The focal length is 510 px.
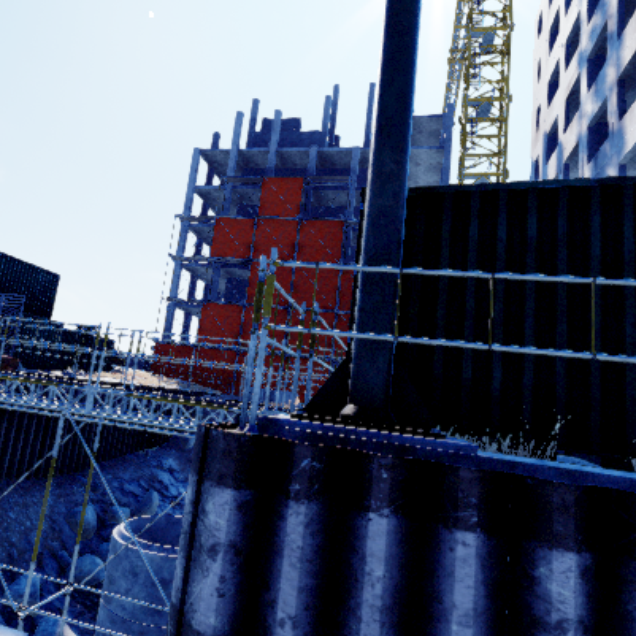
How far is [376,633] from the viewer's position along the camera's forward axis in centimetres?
309

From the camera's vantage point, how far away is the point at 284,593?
3.20m

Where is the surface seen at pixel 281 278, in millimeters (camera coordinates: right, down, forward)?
(-3370, -3521, 43552)

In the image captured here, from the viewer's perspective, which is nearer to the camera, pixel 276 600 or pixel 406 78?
pixel 276 600

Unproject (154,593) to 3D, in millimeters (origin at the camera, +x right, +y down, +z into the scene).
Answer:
(-3827, 6331, 11682)

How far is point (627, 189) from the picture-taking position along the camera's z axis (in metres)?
4.82

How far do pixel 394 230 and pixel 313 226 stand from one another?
40.4 meters

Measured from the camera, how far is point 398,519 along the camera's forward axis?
10.6 ft

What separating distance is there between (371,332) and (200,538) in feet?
6.42

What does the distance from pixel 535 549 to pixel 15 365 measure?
17888mm

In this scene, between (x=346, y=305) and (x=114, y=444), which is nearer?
(x=114, y=444)

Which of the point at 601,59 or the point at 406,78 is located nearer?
the point at 406,78

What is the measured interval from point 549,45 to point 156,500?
38.7m

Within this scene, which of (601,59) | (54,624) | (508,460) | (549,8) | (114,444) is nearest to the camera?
(508,460)

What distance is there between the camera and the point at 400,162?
14.3ft

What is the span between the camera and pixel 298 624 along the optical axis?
3188 millimetres

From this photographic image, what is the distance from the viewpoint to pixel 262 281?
13.3 ft

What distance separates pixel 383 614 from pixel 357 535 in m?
0.44

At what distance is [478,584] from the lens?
10.1 feet

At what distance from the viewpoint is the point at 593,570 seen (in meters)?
3.11

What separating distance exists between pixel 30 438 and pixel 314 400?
17.9 meters

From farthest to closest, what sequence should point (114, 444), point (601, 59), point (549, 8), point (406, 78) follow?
point (549, 8), point (601, 59), point (114, 444), point (406, 78)

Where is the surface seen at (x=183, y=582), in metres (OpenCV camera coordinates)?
(-0.93, 1.78, 3.44)
